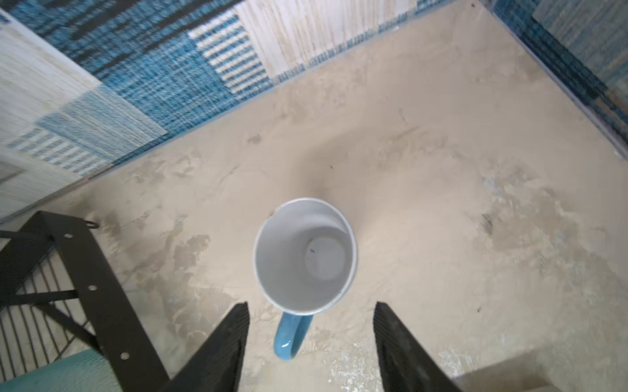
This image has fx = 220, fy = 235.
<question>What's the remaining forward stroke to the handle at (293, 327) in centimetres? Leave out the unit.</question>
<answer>4.9</answer>
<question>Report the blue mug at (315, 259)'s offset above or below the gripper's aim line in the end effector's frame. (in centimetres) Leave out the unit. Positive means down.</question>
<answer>9.9</answer>
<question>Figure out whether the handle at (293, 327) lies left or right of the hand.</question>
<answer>left</answer>
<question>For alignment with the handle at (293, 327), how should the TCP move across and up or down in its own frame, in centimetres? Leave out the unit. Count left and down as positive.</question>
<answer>[1.5, 7.7]</answer>
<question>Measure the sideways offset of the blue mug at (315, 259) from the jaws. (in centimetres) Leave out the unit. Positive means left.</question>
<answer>-0.4</answer>
